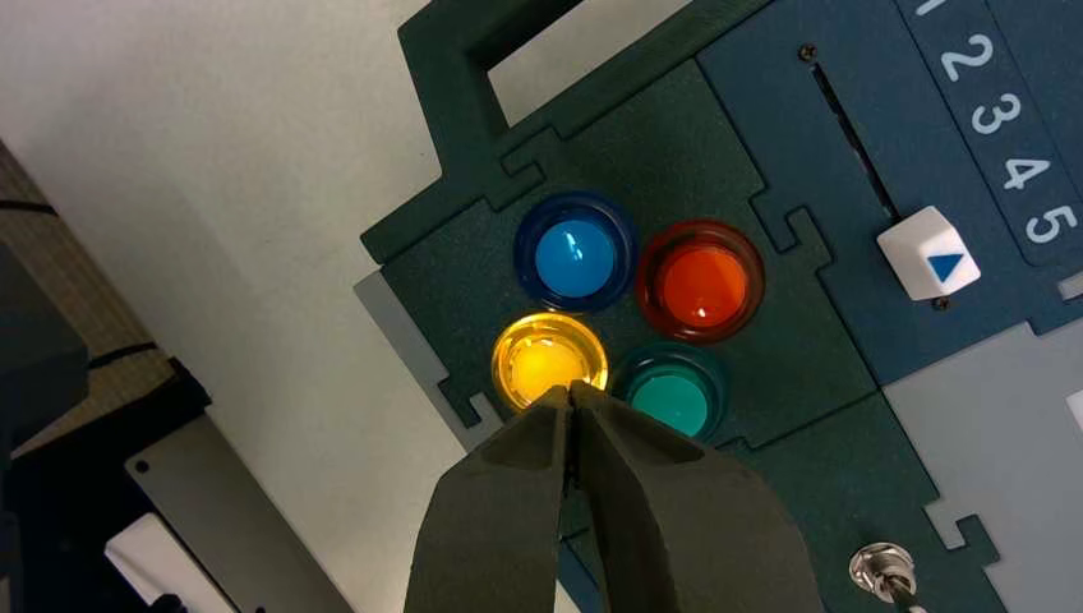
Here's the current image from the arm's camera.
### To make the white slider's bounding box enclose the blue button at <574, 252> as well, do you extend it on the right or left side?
left

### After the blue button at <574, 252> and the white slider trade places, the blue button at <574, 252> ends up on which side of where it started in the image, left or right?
right

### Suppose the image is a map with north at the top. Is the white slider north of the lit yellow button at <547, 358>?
yes

